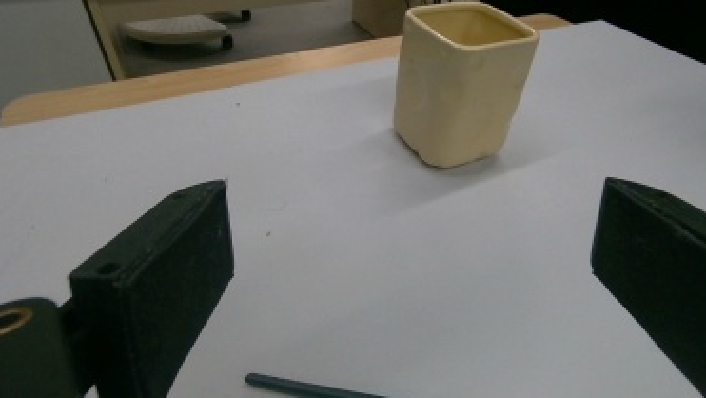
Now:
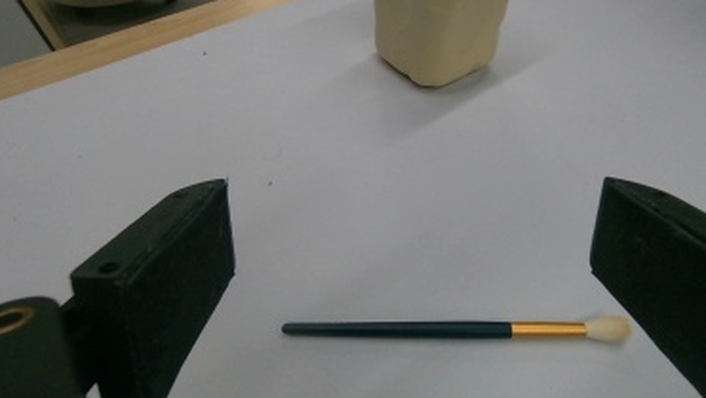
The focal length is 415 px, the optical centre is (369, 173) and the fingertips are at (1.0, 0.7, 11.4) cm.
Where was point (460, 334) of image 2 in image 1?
out of view
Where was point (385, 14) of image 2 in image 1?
[403, 95]
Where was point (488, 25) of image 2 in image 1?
[497, 119]
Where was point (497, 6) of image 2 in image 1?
[508, 104]
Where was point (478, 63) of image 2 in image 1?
[486, 152]
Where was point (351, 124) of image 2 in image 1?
[355, 190]
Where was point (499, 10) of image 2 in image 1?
[510, 107]
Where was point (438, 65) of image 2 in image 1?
[446, 148]
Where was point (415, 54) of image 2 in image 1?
[426, 134]
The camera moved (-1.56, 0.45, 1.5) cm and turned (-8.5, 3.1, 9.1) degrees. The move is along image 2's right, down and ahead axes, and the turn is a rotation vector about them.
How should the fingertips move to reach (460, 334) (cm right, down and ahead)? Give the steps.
In image 1: out of view, so can't triangulate
Depth by eye ≈ 19.7 cm
Right of the camera = (x - centre x) · depth / focal length = (460 - 369) · 19.7 / 415 = 4.3 cm
Down from the camera = (y - centre y) · depth / focal length = (334 - 173) · 19.7 / 415 = 7.6 cm
From the fingertips = (right, down, depth) - fingertips = (4.3, 7.6, 19.7) - (1.0, 0.7, 11.4) = (3.3, 6.9, 8.3) cm
Between the fingers? no
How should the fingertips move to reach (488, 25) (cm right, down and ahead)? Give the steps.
In image 1: (497, 119)
Lens distortion: small
Corrected for the turn = (497, 119) rotated by (8.5, -3.1, -9.1) degrees = (462, 38)
Shift in x = 462 - 488 = -26 px
Pixels from centre = 462 - 369 = 93 px
Depth = (focal length · move right - pixels from centre · move ahead) / shift = (415 · (-1.56) - 93 · 1.5) / (-26) = (-647.4 - 139.5) / (-26) = -786.9 / (-26) = 30.3 cm
Right of the camera = (x - centre x) · depth / focal length = (488 - 369) · 30.3 / 415 = 8.7 cm
Down from the camera = (y - centre y) · depth / focal length = (25 - 173) · 30.3 / 415 = -10.8 cm
From the fingertips = (right, down, depth) - fingertips = (8.7, -10.8, 30.3) - (1.0, 0.7, 11.4) = (7.7, -11.5, 18.9) cm
Between the fingers? no
